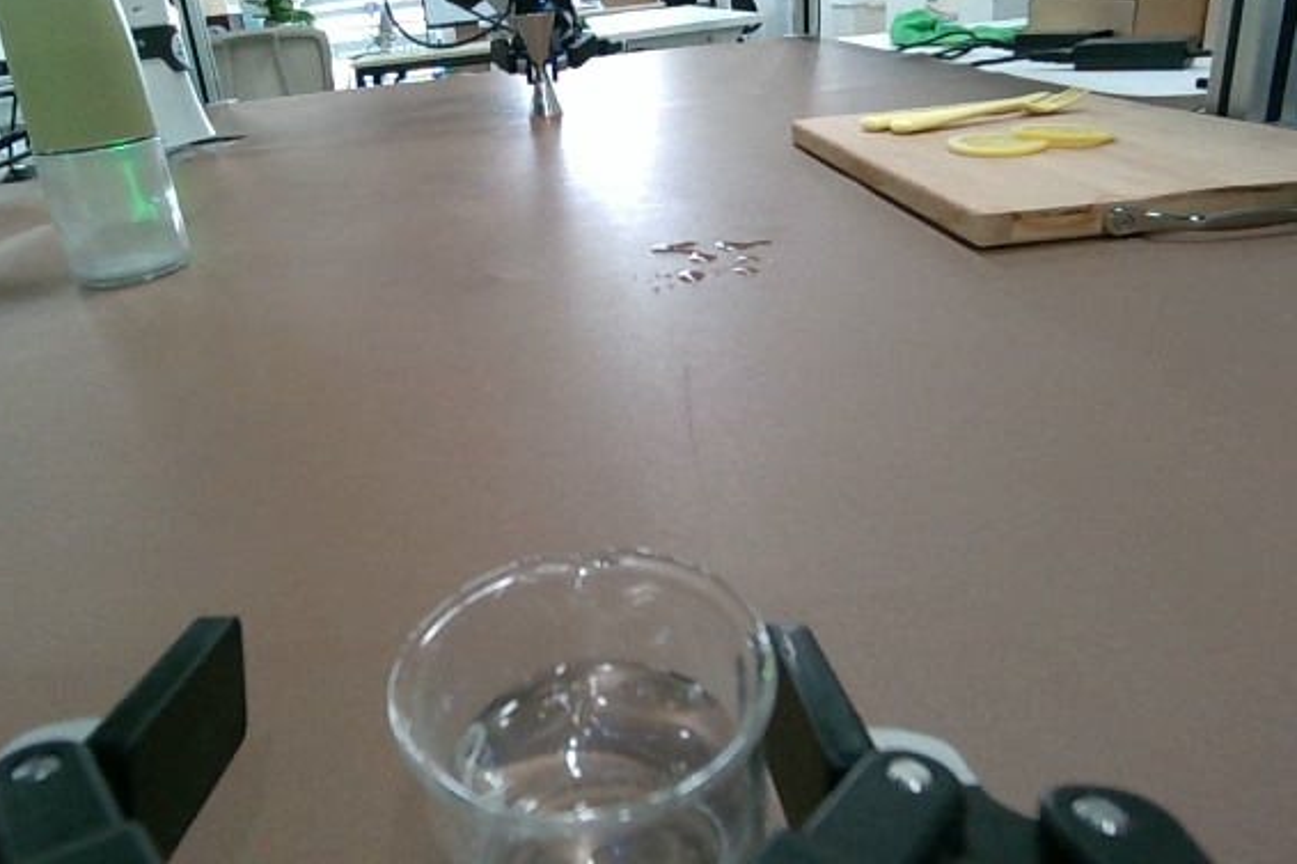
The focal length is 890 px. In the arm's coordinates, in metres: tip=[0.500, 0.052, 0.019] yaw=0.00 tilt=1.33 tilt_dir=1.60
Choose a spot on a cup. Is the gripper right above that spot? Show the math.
Cup: at (580, 702)
Where the gripper would land: (528, 733)
Offset right in the picture ≈ 0.010 m
Offset up in the picture ≈ 0.007 m
Picture right, in the arm's axes = (cos(yaw), sin(yaw)) = (cos(0.00), sin(0.00)) = (1.000, 0.000)
Picture up, in the arm's axes = (-sin(yaw), cos(yaw)) = (0.000, 1.000)
Move = offset right * picture right + offset up * picture up = 0.010 * (1.000, 0.000) + 0.007 * (0.000, 1.000) = (0.010, 0.007) m
Goal = tip + move = (0.500, 0.052) + (0.010, 0.007) = (0.510, 0.059) m
Length of the move = sqrt(0.010^2 + 0.007^2) = 0.012 m
Lined up (within 0.02 m)? 0.012 < 0.02, so yes
